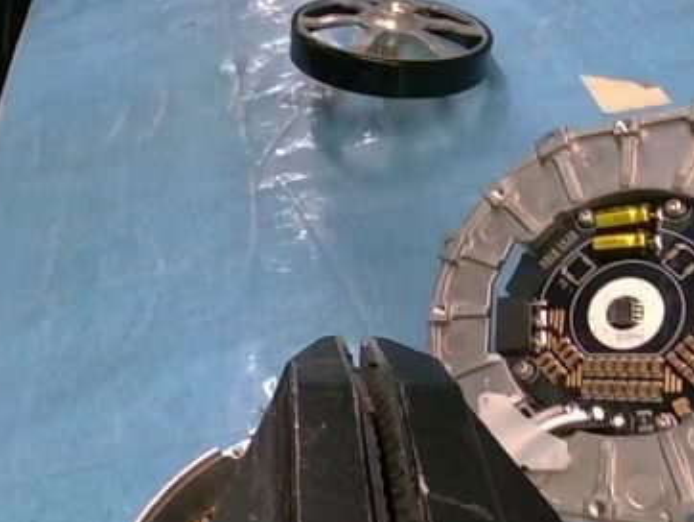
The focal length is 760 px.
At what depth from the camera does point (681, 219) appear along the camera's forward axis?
0.553 ft

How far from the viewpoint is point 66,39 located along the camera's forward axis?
0.409m

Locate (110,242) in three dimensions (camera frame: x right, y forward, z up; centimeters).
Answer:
(-9.2, 28.8, 0.7)

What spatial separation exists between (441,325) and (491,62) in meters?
0.174

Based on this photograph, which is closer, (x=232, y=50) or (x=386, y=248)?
(x=386, y=248)

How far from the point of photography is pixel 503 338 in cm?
18.1

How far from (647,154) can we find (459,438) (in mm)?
119

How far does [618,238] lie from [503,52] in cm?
17.8

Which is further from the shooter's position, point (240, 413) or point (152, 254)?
point (152, 254)

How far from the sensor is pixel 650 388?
6.24 inches

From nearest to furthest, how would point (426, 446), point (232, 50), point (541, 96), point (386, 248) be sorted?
point (426, 446), point (386, 248), point (541, 96), point (232, 50)

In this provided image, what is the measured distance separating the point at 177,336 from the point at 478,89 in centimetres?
16.0

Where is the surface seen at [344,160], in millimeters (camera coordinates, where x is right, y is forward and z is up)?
(-2, 299, 39)

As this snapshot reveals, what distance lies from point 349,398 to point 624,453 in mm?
94

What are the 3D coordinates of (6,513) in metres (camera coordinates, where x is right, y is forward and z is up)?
(-0.100, 0.212, -0.075)

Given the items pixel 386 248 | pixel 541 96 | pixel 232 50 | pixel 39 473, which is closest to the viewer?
pixel 39 473

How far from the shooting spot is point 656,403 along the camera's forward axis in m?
0.158

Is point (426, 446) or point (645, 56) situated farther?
point (645, 56)

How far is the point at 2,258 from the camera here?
0.294m

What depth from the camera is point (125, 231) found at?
0.956 feet

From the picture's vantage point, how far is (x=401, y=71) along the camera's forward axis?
0.295 metres

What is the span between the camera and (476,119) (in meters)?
0.304

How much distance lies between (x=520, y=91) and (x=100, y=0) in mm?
256
